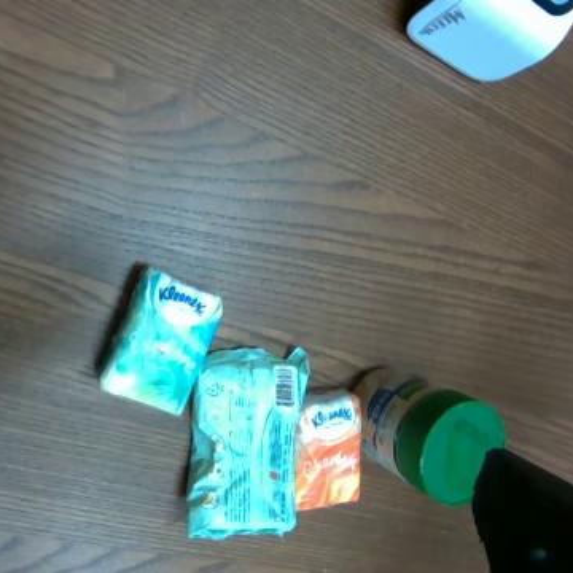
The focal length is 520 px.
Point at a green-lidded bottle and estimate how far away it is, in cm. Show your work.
Location: (432, 428)
Edge pixels: (395, 473), (446, 390)
Size in pixels = √((446 - 395)² + (473 - 390)²) = 97 px
True size ≈ 6.0 cm
Distance from the camera = focal length × true size / size in pixels = 520 × 6.0 / 97 = 32.2 cm
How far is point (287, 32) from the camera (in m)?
0.33
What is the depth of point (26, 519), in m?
0.31
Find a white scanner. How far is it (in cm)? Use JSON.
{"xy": [491, 37], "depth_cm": 33.3}
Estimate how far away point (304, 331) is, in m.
0.36
